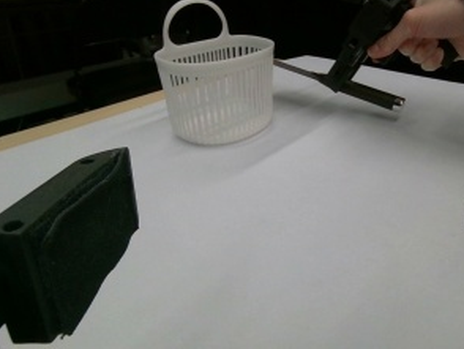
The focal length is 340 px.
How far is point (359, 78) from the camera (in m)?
0.602
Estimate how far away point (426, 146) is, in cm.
38.4
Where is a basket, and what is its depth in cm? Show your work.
Location: (215, 70)
Edge pixels: (158, 70), (271, 73)
Span in the image = sqrt((271 - 158)**2 + (73 - 70)**2) = 113 px
True span ~ 12.0 cm
Distance from the camera = focal length * true span / span in the image = 340 * 12.0 / 113 = 36.1 cm
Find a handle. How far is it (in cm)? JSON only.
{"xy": [190, 0], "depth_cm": 37.9}
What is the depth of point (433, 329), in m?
0.193
